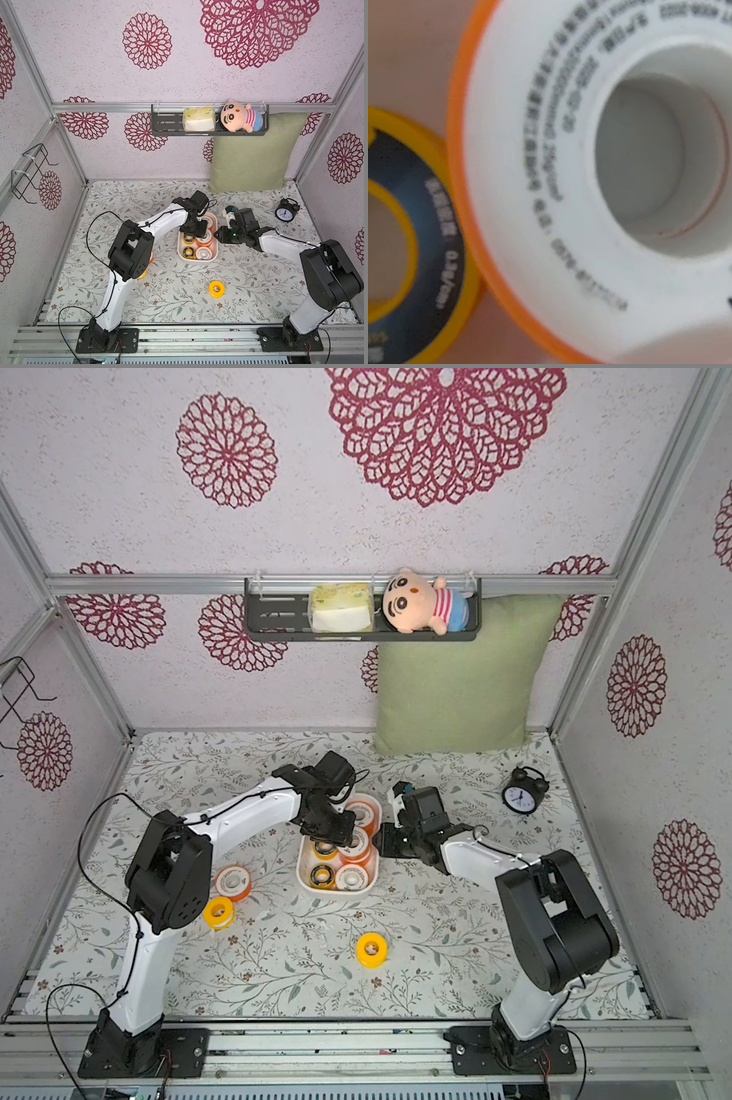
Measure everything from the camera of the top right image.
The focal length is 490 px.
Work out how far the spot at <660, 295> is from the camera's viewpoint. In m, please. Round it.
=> about 0.07 m
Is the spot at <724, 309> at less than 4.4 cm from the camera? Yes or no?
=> no
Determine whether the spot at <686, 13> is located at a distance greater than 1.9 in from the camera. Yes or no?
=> yes
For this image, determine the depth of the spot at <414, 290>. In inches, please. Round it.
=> about 4 in
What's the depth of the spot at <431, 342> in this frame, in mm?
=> about 105 mm
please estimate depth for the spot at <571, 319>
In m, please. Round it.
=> about 0.07 m
